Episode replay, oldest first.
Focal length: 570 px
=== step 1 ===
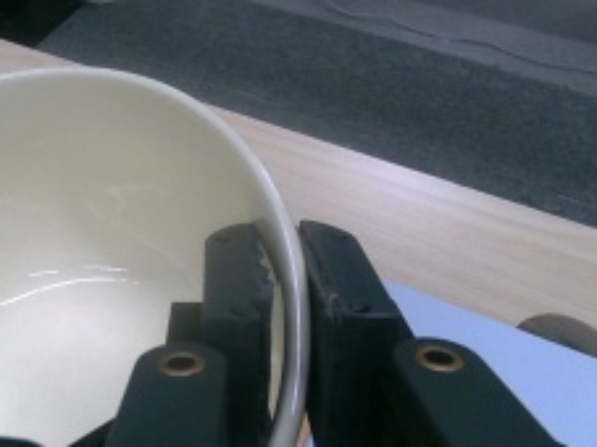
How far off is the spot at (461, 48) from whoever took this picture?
It's 1485 mm away.

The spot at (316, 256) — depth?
Approximately 93 mm.

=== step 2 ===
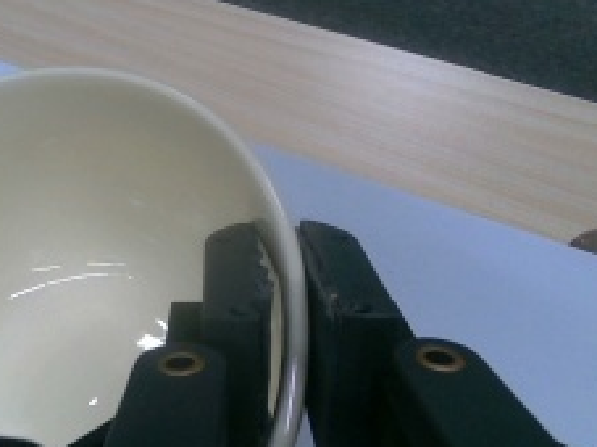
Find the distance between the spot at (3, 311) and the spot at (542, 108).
roughly 228 mm

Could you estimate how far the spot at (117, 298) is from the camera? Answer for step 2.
I'd say 165 mm.

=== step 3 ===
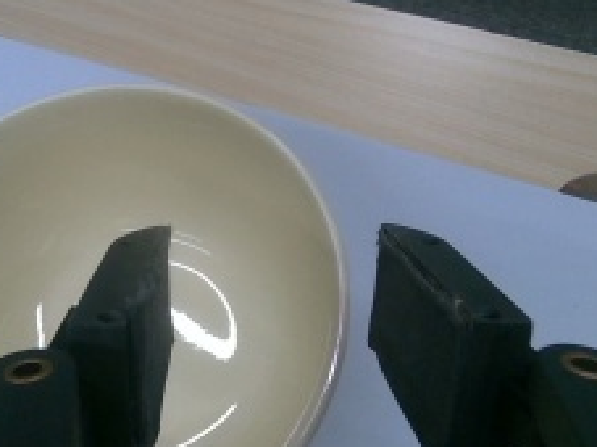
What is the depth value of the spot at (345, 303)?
About 118 mm from the camera.

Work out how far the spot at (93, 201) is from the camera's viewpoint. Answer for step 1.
Looks like 166 mm.

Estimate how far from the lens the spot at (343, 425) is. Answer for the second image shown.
Close to 79 mm.

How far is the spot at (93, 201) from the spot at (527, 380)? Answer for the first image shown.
About 179 mm, straight-line.

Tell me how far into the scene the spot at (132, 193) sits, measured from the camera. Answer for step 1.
It's 163 mm away.

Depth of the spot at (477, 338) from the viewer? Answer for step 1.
244 mm, roughly.

